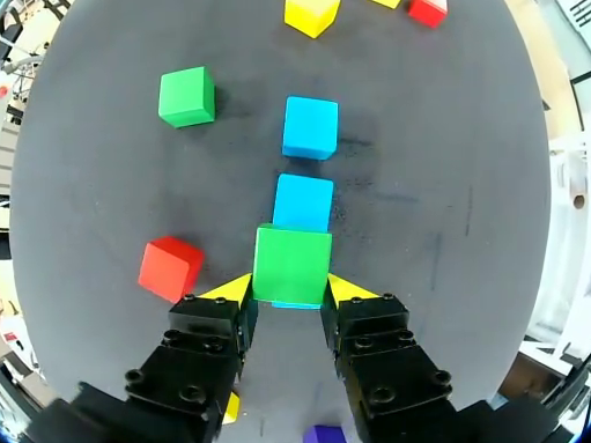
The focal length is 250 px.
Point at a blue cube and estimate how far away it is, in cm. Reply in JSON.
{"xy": [311, 120], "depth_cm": 13.0}
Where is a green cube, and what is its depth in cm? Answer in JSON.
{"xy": [292, 259], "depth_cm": 9.1}
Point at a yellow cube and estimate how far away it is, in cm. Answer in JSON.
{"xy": [311, 6], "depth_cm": 13.6}
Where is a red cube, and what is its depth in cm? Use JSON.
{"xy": [170, 265], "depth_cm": 12.0}
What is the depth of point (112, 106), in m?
0.152
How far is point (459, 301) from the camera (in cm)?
15.5
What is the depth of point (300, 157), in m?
0.157
